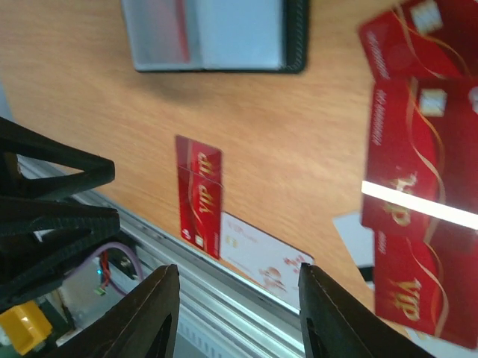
Q1. Along the approach direction, how far must the gripper still advance to reach the red card at pixel (423, 37) (inches)? Answer in a sentence.
A1. Ignoring sideways offset, the red card at pixel (423, 37) is ahead of the fingertips along the tool axis by 2.8 inches.

Q2. How far is the white credit card at pixel (266, 259) in front of your fingers, counting only the gripper's forward direction (inches)? Answer in a sentence.
A2. The approach-axis offset between the TCP and the white credit card at pixel (266, 259) is 4.6 inches.

Q3. Where do I need to move, side to side and up and down, to be pointing at the red card at pixel (423, 37) (inches)? Answer in a sentence.
A3. For the TCP to aim directly at the red card at pixel (423, 37), the required in-plane correction is 3.2 inches to the right and 2.8 inches up.

Q4. What's the sideways correction so the jaws line up with the white credit card at pixel (266, 259) (inches)? Answer in a sentence.
A4. Measured sideways from the fingers, the position of the white credit card at pixel (266, 259) is 0.9 inches to the right.

